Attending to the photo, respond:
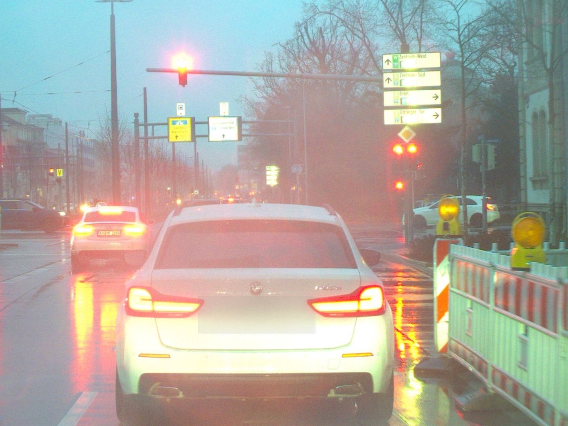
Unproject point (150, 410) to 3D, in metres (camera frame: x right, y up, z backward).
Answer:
(-0.77, -1.13, -7.93)

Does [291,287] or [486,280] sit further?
[486,280]

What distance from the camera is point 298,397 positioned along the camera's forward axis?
7986 millimetres

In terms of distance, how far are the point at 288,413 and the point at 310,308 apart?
0.62 metres

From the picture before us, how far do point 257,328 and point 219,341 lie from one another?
23 cm

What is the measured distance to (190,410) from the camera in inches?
312

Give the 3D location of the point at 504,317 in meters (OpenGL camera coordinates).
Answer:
(1.57, -0.74, -9.81)

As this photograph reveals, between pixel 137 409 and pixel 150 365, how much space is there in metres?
0.27

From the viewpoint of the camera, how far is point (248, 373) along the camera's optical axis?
26.0 ft

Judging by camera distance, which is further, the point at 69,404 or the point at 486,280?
the point at 486,280

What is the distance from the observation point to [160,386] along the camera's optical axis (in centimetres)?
797

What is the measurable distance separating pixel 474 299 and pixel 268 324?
4.50m

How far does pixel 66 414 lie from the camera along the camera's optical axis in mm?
7759

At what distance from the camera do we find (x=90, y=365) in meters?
7.97

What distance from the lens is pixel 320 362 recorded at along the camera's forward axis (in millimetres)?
8002

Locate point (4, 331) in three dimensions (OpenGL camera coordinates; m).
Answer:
(-1.59, -0.67, -7.80)

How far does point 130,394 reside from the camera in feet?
26.5

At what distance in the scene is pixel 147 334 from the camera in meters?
8.02

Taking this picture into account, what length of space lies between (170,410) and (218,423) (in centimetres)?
29

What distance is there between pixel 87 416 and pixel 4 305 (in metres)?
0.78

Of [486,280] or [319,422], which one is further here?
[486,280]
